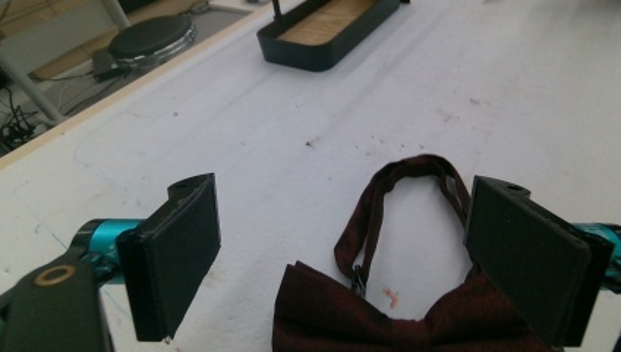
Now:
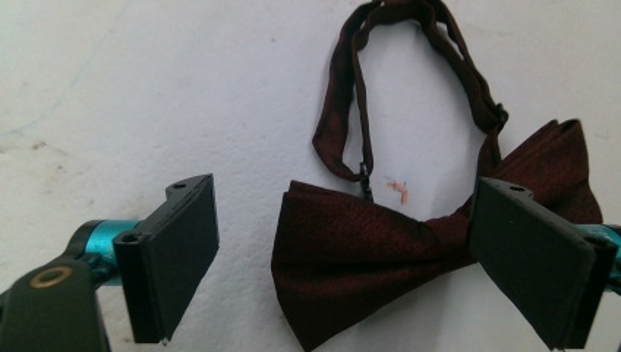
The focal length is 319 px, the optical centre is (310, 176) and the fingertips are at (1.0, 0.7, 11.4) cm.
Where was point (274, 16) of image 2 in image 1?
[335, 164]
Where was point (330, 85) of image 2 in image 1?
[356, 212]
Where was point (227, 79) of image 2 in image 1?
[293, 199]
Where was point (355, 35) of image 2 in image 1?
[380, 182]
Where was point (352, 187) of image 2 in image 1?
[347, 281]
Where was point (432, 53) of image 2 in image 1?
[444, 200]
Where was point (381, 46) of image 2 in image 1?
[405, 191]
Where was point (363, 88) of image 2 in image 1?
[380, 217]
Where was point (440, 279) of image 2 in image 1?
out of view
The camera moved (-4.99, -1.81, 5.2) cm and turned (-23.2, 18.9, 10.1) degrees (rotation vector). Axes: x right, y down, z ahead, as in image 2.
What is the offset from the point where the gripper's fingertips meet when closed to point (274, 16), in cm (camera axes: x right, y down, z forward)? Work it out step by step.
Same point in image 1: (335, 164)
Lens distortion: small
Corrected for the turn = (335, 164) rotated by (23.2, -18.9, -10.1) degrees = (208, 27)
Disparity in x = 208 − 274 = -66 px
Pixels from centre = 208 − 310 = -102 px
Depth = (focal length × move right − pixels from centre × move ahead) / disparity = (319 × (-4.99) − (-102) × 5.2) / (-66) = (-1591.81 − (-530.4)) / (-66) = -1061.41 / (-66) = 16.1 cm
Right of the camera = (x − centre x) × depth / focal length = (274 − 310) × 16.1 / 319 = -1.8 cm
Down from the camera = (y − centre y) × depth / focal length = (16 − 176) × 16.1 / 319 = -8.1 cm
From the fingertips = (right, down, depth) − fingertips = (-1.8, -8.1, 16.1) − (1.0, 0.7, 11.4) = (-2.8, -8.8, 4.7) cm
Between the fingers? no
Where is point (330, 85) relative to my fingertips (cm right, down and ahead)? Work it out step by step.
Same point in image 1: (356, 212)
Lens distortion: small
Corrected for the turn = (356, 212) rotated by (23.2, -18.9, -10.1) degrees = (242, 80)
Disparity in x = 242 − 330 = -88 px
Pixels from centre = 242 − 310 = -68 px
Depth = (focal length × move right − pixels from centre × move ahead) / disparity = (319 × (-4.99) − (-68) × 5.2) / (-88) = (-1591.81 − (-353.6)) / (-88) = -1238.21 / (-88) = 14.1 cm
Right of the camera = (x − centre x) × depth / focal length = (330 − 310) × 14.1 / 319 = 0.9 cm
Down from the camera = (y − centre y) × depth / focal length = (85 − 176) × 14.1 / 319 = -4.0 cm
From the fingertips = (right, down, depth) − fingertips = (0.9, -4.0, 14.1) − (1.0, 0.7, 11.4) = (-0.1, -4.7, 2.7) cm
Between the fingers? no
